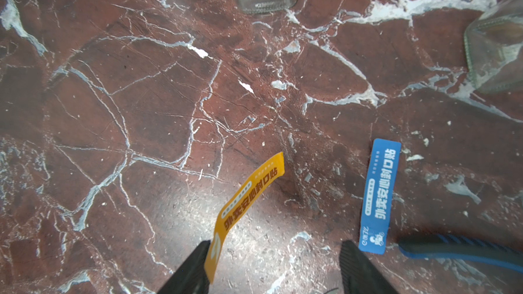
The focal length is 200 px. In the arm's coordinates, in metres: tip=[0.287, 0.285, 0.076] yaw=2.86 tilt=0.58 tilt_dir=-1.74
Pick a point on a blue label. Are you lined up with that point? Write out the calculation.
Blue label: at (380, 196)
Going straight down, the gripper lands at: (281, 216)
Offset right in the picture ~ 0.077 m
Offset up in the picture ~ 0.016 m
Picture right, in the arm's axes = (cos(yaw), sin(yaw)) = (cos(2.86), sin(2.86)) = (-0.961, 0.278)
Picture up, in the arm's axes = (-sin(yaw), cos(yaw)) = (-0.278, -0.961)
Move = offset right * picture right + offset up * picture up = 0.077 * (-0.961, 0.278) + 0.016 * (-0.278, -0.961) = (-0.078, 0.006) m
Target = tip + move = (0.287, 0.285) + (-0.078, 0.006) = (0.209, 0.291) m
Distance to move = sqrt((-0.078)**2 + 0.006**2) = 0.078 m
Lined up (within 0.02 m)? 0.078 >= 0.02, so no
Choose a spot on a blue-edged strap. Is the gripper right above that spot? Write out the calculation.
Blue-edged strap: at (484, 257)
Going straight down, the gripper lands at: (281, 216)
Offset right in the picture ~ 0.131 m
Offset up in the picture ~ -0.015 m
Picture right, in the arm's axes = (cos(yaw), sin(yaw)) = (cos(2.86), sin(2.86)) = (-0.961, 0.278)
Picture up, in the arm's axes = (-sin(yaw), cos(yaw)) = (-0.278, -0.961)
Move = offset right * picture right + offset up * picture up = 0.131 * (-0.961, 0.278) + (-0.015) * (-0.278, -0.961) = (-0.122, 0.051) m
Target = tip + move = (0.287, 0.285) + (-0.122, 0.051) = (0.165, 0.336) m
Distance to move = sqrt((-0.122)**2 + 0.051**2) = 0.132 m
Lined up (within 0.02 m)? 0.132 >= 0.02, so no
